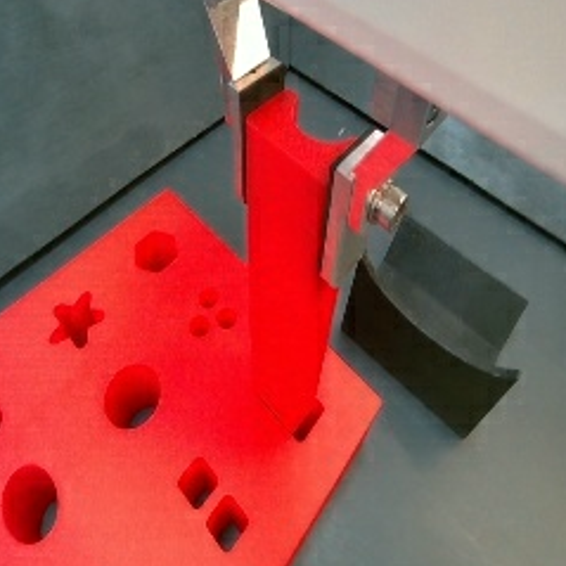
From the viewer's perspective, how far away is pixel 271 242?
0.154 m

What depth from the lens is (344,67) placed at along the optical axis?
0.492 meters

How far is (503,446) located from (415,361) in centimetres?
8.7

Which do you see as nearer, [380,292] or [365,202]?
[365,202]

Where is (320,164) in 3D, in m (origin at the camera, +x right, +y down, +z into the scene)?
(0.012, -0.029, 0.124)

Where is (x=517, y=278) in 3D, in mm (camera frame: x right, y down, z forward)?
(237, -4, 379)

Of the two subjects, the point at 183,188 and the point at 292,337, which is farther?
the point at 183,188

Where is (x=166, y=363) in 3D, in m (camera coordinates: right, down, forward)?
(-0.078, 0.041, 0.246)

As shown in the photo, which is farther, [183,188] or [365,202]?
[183,188]

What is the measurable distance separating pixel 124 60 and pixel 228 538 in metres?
0.361

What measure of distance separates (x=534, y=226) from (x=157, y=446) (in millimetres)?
426

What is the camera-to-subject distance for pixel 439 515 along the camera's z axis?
0.855 feet

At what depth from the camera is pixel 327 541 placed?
246 millimetres

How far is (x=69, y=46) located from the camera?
0.353 metres

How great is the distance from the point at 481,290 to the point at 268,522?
0.242m

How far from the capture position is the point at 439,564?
0.804 ft

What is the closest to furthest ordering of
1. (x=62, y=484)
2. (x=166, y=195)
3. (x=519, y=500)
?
(x=62, y=484) < (x=519, y=500) < (x=166, y=195)

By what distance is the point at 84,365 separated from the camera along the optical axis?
9.42 inches

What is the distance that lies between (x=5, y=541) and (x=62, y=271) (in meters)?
0.141

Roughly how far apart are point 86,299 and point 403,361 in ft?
0.806

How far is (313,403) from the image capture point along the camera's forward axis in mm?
246

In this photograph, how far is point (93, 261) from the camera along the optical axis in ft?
0.923

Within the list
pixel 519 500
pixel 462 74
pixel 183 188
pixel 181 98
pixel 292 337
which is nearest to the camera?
pixel 462 74
